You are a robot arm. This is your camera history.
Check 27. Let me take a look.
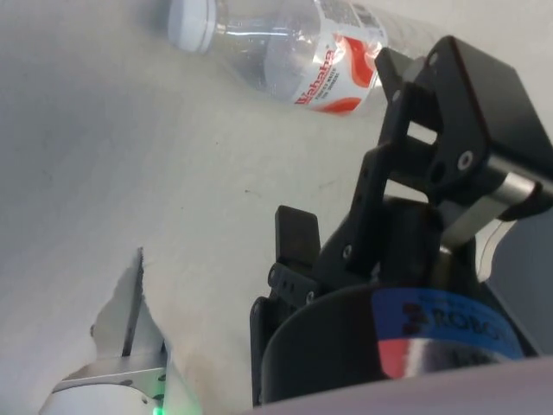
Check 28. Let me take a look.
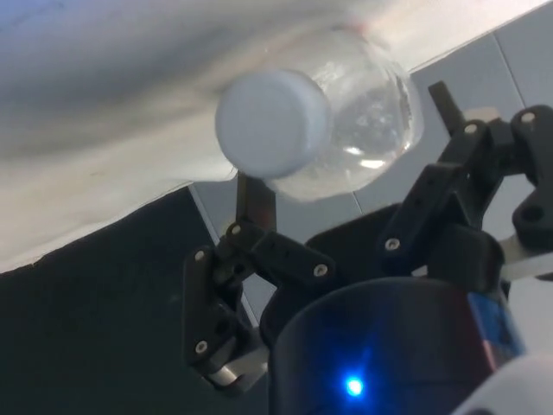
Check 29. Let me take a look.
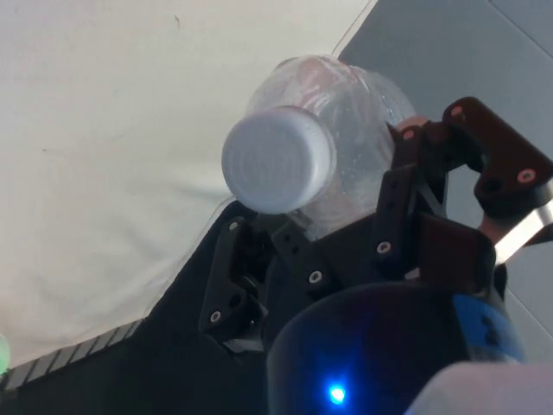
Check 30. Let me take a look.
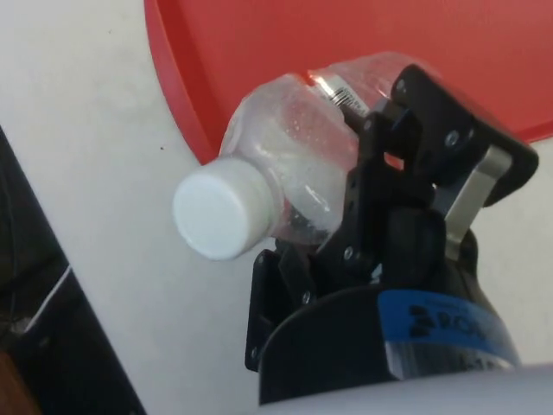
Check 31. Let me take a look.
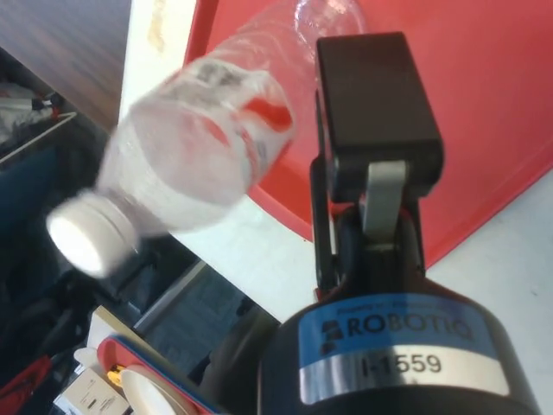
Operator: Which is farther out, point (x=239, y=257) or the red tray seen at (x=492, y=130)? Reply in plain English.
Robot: I'd go with point (x=239, y=257).
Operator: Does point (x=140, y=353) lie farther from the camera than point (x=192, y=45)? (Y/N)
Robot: Y
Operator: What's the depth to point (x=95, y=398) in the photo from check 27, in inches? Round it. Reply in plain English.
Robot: Around 21 inches.
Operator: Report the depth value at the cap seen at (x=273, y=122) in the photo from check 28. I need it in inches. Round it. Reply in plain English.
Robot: It's 6 inches away.
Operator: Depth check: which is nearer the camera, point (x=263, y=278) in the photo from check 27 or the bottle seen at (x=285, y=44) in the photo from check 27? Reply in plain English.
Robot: It looks like the bottle seen at (x=285, y=44) in the photo from check 27 is nearer.
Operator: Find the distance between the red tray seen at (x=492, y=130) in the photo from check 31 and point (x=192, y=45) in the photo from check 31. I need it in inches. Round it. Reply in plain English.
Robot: Straight line: 9 inches.
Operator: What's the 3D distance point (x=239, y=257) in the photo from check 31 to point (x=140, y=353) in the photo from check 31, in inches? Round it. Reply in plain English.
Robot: It's about 27 inches.
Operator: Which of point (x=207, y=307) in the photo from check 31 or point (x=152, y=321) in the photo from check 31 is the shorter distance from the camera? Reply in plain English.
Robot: Going with point (x=152, y=321) in the photo from check 31.
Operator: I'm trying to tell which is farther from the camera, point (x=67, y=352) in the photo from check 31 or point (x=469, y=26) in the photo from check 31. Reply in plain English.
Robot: Point (x=67, y=352) in the photo from check 31, it's more distant.
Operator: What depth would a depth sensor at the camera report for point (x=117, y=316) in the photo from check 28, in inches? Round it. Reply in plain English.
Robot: The camera is 40 inches from point (x=117, y=316) in the photo from check 28.
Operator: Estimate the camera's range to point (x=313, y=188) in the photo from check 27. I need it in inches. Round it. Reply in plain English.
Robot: About 18 inches from the camera.
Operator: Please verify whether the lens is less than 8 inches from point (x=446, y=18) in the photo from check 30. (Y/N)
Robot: N
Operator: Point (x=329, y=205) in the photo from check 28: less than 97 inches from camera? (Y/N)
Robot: Y
